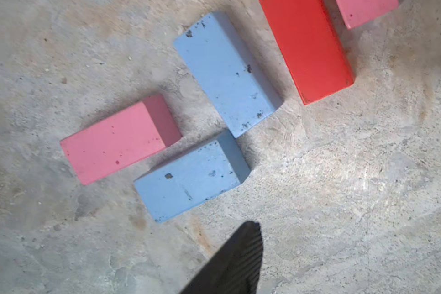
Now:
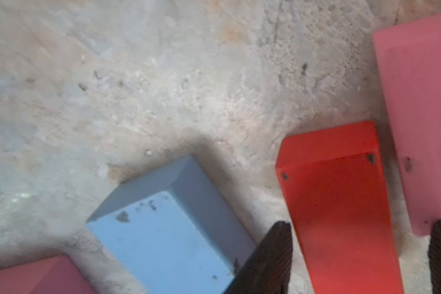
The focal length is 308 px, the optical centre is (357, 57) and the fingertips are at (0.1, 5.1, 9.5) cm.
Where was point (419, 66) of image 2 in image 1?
out of view
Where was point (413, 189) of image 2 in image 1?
out of view
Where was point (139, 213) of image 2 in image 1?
[197, 30]
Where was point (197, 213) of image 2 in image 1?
[226, 30]
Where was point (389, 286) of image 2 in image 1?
[340, 69]
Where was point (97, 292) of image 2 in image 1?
[176, 124]
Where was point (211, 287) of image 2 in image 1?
[236, 82]
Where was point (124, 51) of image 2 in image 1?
out of view
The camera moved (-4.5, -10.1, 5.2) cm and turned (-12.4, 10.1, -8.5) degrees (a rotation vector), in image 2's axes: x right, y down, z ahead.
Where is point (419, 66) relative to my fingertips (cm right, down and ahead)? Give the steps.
Match in image 1: out of view, so can't triangulate
Depth by eye ≈ 7.7 cm
Right of the camera = (x − centre x) × depth / focal length = (419 − 357) × 7.7 / 308 = 1.6 cm
Down from the camera = (y − centre y) × depth / focal length = (66 − 57) × 7.7 / 308 = 0.2 cm
From the fingertips = (right, down, depth) − fingertips = (1.6, 0.2, 7.7) − (0.1, 5.1, 9.5) = (1.5, -4.9, -1.8) cm
Between the fingers? no
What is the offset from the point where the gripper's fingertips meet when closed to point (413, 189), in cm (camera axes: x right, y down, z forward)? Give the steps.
Match in image 1: out of view, so can't triangulate
Depth by eye ≈ 9.0 cm
Right of the camera ≈ 1.7 cm
Down from the camera ≈ 3.6 cm
From the fingertips = (right, down, depth) − fingertips = (1.7, 3.6, 9.0) − (0.1, 5.1, 9.5) = (1.6, -1.5, -0.5) cm
Between the fingers? maybe
